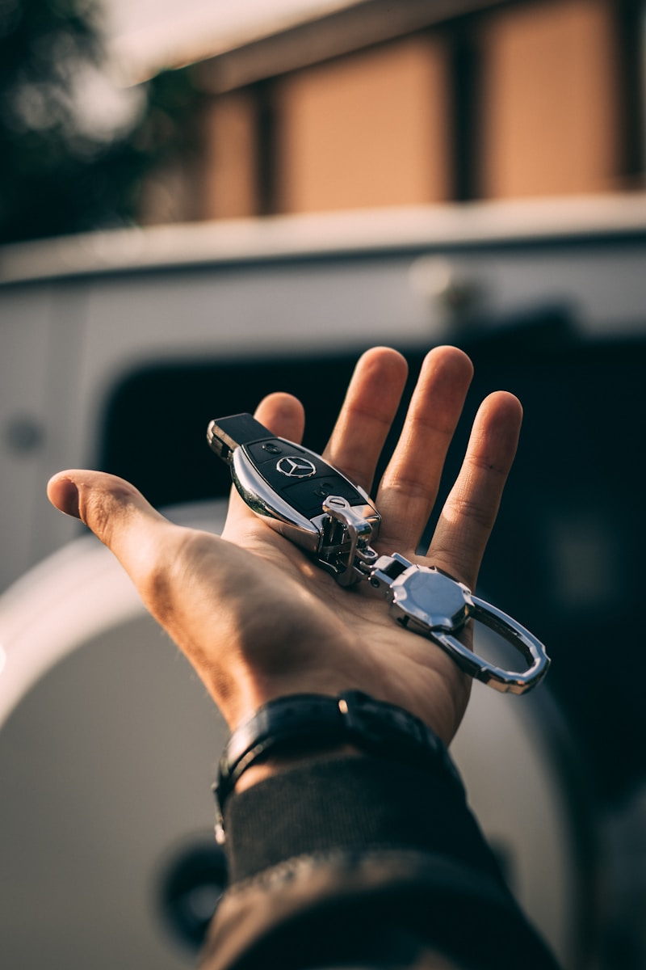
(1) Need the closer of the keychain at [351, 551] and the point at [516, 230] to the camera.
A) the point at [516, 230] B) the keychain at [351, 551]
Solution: B
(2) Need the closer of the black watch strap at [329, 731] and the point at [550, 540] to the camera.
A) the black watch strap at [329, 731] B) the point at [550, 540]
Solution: A
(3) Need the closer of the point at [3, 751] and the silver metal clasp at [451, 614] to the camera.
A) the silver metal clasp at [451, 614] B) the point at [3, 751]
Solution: A
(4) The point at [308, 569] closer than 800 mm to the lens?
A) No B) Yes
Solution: B
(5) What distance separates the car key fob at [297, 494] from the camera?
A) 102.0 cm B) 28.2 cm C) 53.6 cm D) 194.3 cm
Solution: C
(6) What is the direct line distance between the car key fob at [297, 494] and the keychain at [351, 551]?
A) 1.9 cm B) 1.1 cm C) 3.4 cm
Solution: C
